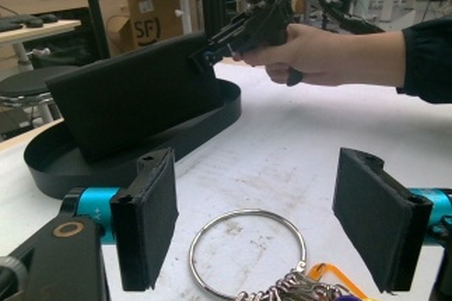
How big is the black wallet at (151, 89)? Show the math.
True span: about 18.5 cm
Edges: (64, 122), (211, 68)
Span in pixels = sqrt((211 - 64)^2 + (122 - 68)^2) = 157 px
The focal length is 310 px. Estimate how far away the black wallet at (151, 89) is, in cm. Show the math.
Distance from the camera = focal length * true span / span in pixels = 310 * 18.5 / 157 = 36.5 cm
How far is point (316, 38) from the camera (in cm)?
36.7
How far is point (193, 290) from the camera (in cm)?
20.3
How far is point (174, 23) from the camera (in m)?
2.520
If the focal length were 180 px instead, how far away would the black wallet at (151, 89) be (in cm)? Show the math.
Distance from the camera = focal length * true span / span in pixels = 180 * 18.5 / 157 = 21.2 cm
